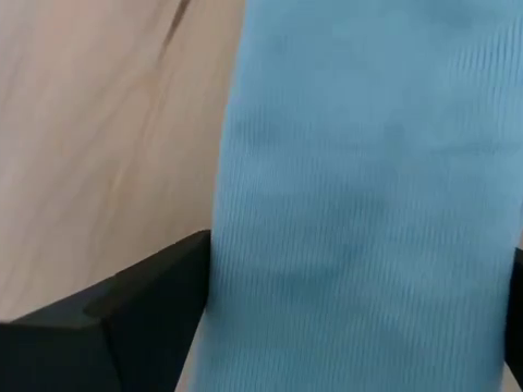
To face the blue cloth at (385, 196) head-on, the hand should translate 1.3 centimeters to the right and 2.3 centimeters up.
